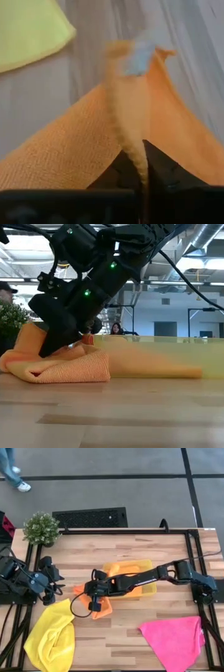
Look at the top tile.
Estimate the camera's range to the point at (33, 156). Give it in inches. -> 5.0 in.
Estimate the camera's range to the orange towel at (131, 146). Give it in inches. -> 3.8 in.
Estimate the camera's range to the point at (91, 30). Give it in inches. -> 7.1 in.
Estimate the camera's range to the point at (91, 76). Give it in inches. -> 6.4 in.
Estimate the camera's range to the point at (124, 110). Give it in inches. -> 5.3 in.
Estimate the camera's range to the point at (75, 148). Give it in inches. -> 5.2 in.
